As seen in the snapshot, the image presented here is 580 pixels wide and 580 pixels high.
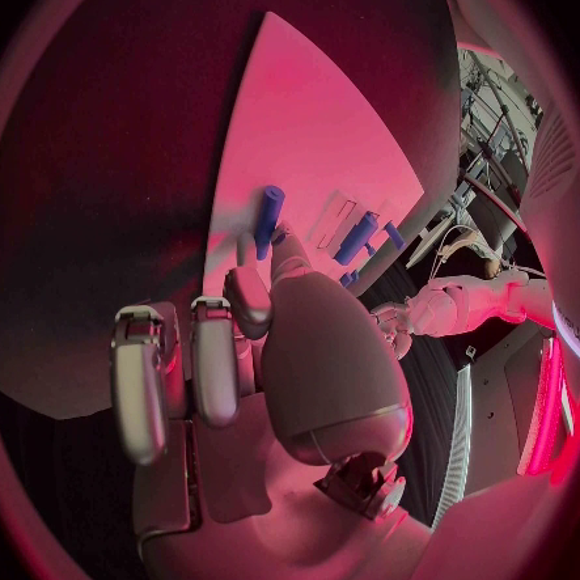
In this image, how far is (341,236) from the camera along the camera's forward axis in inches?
7.73

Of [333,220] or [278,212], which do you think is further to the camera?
[333,220]

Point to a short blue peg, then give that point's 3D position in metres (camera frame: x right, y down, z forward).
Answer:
[269,221], at (-0.014, -0.036, 0.113)

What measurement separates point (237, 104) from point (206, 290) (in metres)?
0.13

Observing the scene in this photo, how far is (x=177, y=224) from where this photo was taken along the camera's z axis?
0.10 metres

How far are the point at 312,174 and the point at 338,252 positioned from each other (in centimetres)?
10.4

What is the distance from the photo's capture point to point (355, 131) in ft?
0.37

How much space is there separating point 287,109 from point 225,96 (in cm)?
3.5

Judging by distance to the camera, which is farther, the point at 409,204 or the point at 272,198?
the point at 409,204

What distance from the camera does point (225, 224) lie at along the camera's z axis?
11.4cm

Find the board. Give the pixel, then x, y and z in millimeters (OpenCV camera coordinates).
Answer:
[300,131], at (7, -79, 94)

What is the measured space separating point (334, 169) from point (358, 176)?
3.8cm

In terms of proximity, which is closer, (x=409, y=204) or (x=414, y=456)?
(x=409, y=204)

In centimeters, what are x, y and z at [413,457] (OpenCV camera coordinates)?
(91.2, 98.0, 89.3)

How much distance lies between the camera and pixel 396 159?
165 mm

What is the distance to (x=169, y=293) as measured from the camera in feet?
0.43

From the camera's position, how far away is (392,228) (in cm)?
26.5

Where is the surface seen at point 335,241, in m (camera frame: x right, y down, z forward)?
(0.053, -0.045, 0.199)

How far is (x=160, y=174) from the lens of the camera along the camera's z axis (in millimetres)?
69
